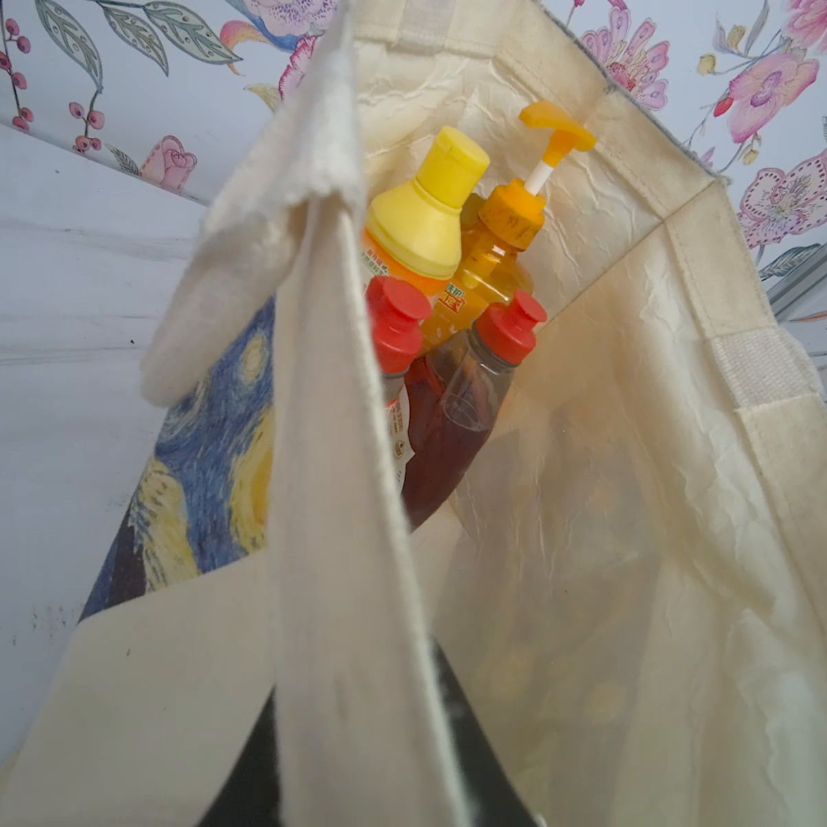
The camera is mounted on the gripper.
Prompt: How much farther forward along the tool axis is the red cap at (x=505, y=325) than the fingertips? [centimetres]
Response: about 14.7 cm

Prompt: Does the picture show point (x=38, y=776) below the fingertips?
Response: yes

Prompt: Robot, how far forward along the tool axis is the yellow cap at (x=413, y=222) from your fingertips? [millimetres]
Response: about 165 mm

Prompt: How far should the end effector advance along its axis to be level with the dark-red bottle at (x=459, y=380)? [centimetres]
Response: about 15.0 cm

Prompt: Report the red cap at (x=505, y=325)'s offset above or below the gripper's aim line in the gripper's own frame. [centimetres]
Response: up by 2.0 cm

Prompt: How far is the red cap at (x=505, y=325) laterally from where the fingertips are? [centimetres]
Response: right by 6.4 cm

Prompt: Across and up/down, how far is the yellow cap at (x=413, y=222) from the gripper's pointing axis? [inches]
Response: right by 0.8 in, then up by 2.4 in

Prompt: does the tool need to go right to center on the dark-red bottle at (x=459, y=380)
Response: yes

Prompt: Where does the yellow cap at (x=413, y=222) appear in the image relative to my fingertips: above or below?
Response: above

